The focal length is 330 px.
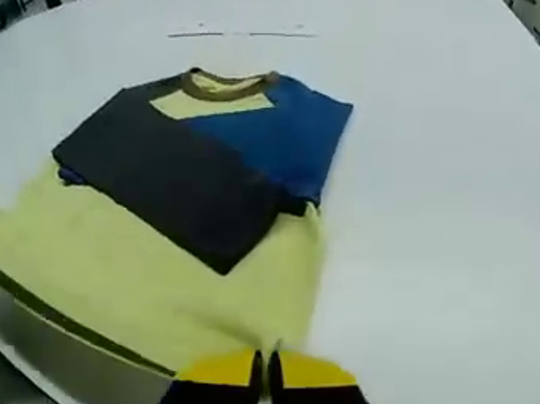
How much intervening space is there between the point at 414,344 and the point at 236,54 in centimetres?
45.6

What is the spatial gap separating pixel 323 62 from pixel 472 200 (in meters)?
0.280

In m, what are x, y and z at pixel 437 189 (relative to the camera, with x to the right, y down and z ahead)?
(0.153, -0.011, 0.278)

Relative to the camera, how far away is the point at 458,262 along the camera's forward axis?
0.758 feet

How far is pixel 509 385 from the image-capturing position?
0.163m

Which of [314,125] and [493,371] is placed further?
[314,125]

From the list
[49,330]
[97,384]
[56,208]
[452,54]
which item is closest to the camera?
[97,384]

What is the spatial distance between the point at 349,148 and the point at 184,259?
0.188 meters

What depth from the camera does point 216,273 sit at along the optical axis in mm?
248

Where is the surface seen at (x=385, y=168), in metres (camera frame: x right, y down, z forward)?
(0.109, -0.031, 0.301)

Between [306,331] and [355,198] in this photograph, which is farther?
[355,198]

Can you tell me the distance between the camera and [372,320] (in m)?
0.214

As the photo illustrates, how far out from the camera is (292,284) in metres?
0.237

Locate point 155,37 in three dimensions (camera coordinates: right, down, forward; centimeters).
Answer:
(-22.8, -33.3, 58.9)

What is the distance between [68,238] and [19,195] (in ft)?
0.468

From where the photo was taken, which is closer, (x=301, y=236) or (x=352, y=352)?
(x=352, y=352)

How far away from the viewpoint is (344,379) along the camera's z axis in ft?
0.287

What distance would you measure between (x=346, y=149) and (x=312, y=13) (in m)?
0.400

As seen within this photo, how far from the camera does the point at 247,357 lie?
0.101 metres

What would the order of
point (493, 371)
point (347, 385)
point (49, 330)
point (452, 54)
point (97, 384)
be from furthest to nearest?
1. point (452, 54)
2. point (49, 330)
3. point (97, 384)
4. point (493, 371)
5. point (347, 385)

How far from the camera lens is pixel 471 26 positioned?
1.691 ft

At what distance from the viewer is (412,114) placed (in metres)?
0.348

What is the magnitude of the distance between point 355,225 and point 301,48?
33.0 centimetres
